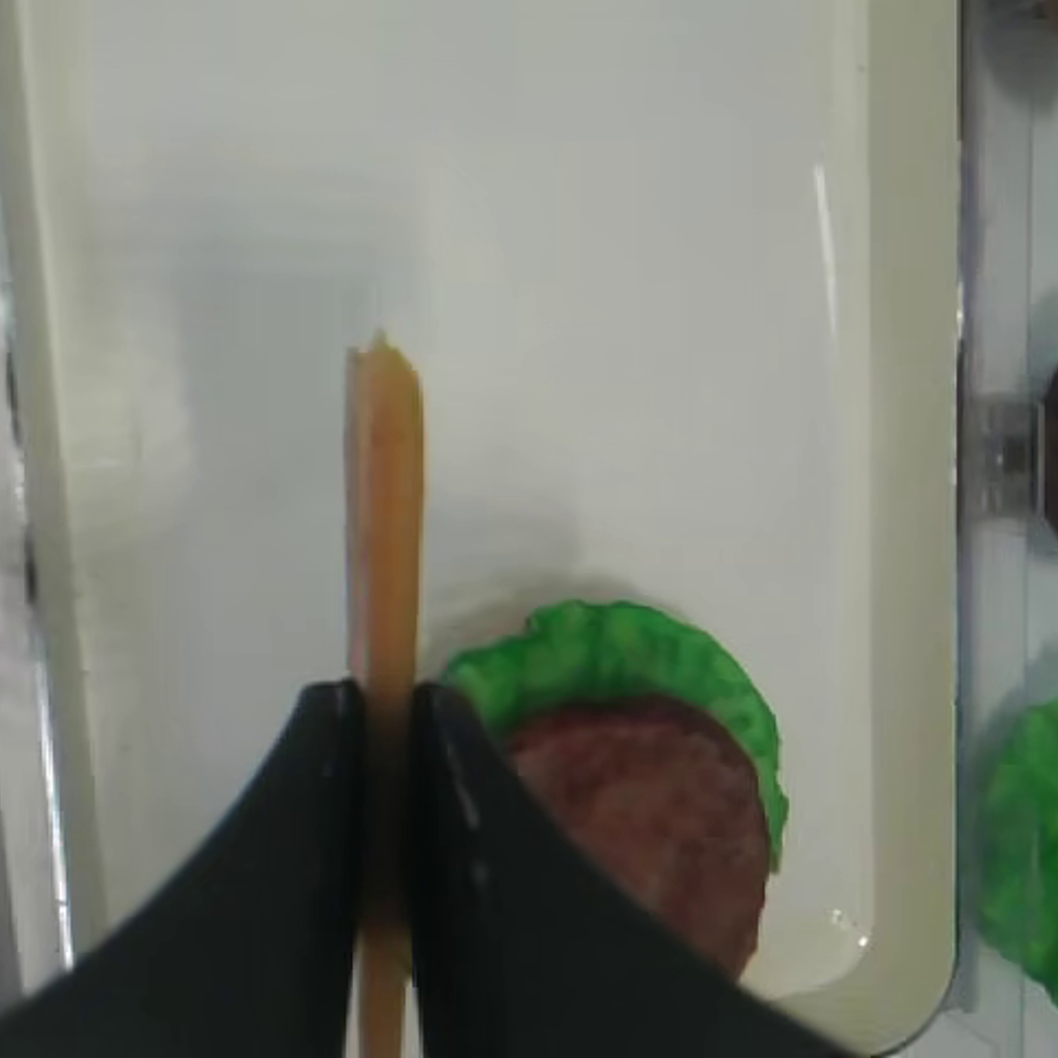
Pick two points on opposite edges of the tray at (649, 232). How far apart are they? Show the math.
True span ≈ 25.0 cm
Opposite edges: (36, 525), (953, 525)
Apparent span = 953 − 36 = 917 px
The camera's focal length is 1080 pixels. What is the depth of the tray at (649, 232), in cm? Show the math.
Distance from the camera = focal length × true span ÷ apparent span = 1080 × 25.0 ÷ 917 = 29.4 cm
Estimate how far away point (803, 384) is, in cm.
31.3
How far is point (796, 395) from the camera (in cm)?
31.3
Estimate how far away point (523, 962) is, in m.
0.068
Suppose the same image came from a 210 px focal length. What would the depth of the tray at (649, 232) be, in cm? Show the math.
Distance from the camera = focal length × true span ÷ apparent span = 210 × 25.0 ÷ 917 = 5.7 cm
